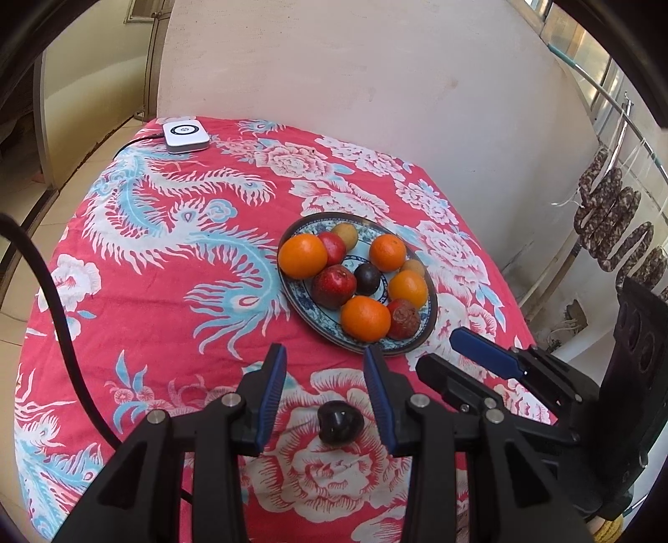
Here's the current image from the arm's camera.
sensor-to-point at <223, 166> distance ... 0.265m
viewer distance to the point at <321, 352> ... 0.171m
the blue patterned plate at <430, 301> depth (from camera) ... 0.222m
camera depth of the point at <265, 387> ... 0.084m
